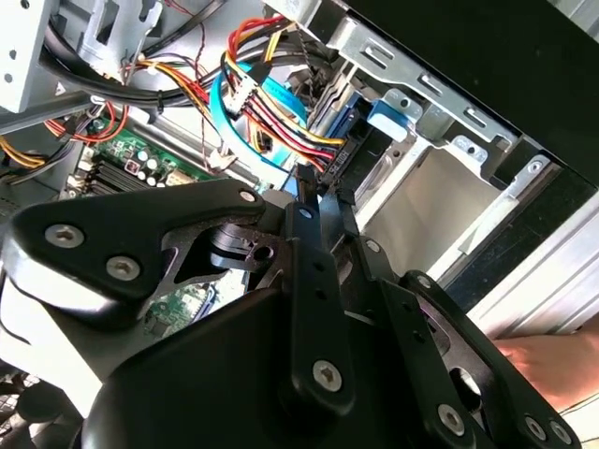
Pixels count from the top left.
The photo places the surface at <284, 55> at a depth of 8.7 inches.
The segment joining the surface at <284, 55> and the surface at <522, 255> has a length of 6.6 inches.
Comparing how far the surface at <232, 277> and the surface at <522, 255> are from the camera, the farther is the surface at <232, 277>.
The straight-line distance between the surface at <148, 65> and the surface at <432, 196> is 8.3 inches.
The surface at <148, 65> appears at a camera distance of 9.6 inches.
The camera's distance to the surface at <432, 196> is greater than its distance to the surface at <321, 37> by 4.9 inches.
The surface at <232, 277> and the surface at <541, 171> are 11.0 inches apart.
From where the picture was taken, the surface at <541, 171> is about 5.9 inches away.
